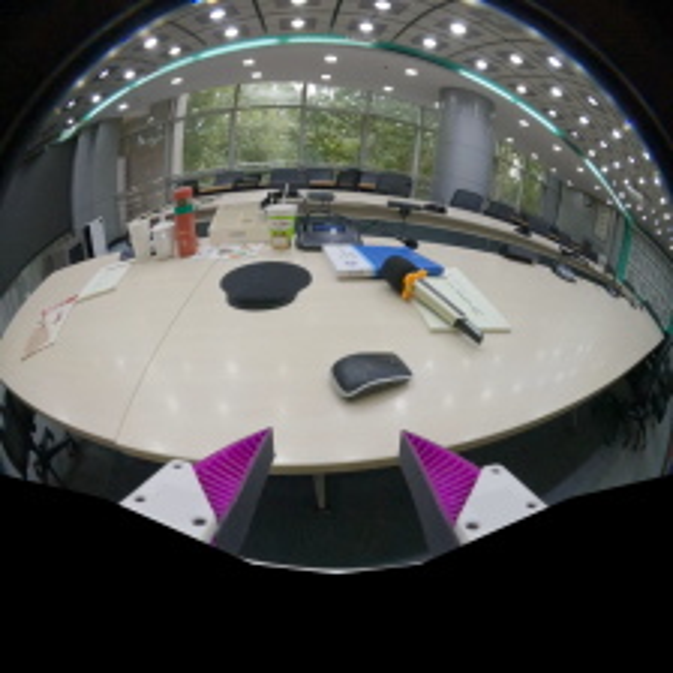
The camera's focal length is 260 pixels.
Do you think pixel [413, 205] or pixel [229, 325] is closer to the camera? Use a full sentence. Of pixel [413, 205] and pixel [229, 325], the shallower in depth is pixel [229, 325].
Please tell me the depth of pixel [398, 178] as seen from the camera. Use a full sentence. Pixel [398, 178] is at a depth of 2840 mm.
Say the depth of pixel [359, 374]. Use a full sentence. Pixel [359, 374] has a depth from the camera of 324 mm.
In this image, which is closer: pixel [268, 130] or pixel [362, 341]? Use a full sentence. Weighing pixel [268, 130] against pixel [362, 341] for camera distance, the nearer is pixel [362, 341].
